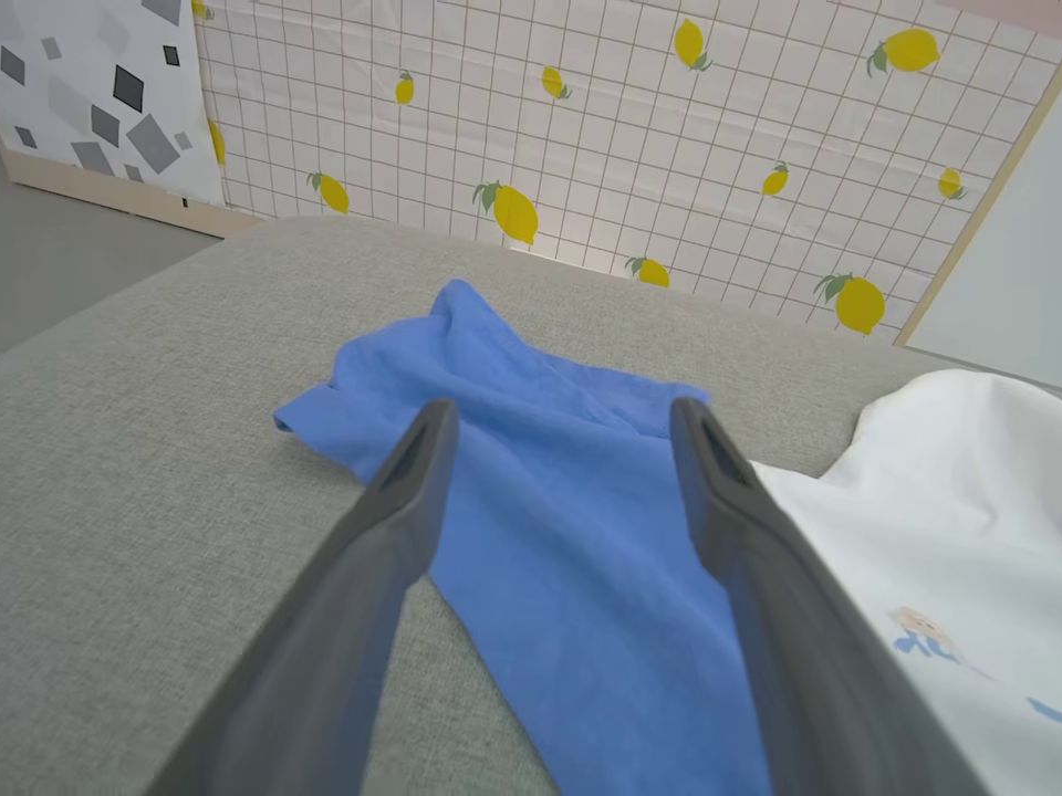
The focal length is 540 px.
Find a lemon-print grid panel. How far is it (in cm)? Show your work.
Pixel: (611, 134)
Opposite edges: (195, 28), (995, 188)
Span in the image = √((995 - 195)² + (188 - 28)²) = 816 px
Physical span ≈ 124.0 cm
Distance = focal length · physical span / span in the image = 540 · 124.0 / 816 = 82.1 cm
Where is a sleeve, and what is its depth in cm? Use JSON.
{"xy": [543, 442], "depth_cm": 21.3}
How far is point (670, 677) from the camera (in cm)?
16.1
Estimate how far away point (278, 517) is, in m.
0.192
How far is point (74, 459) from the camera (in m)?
0.202
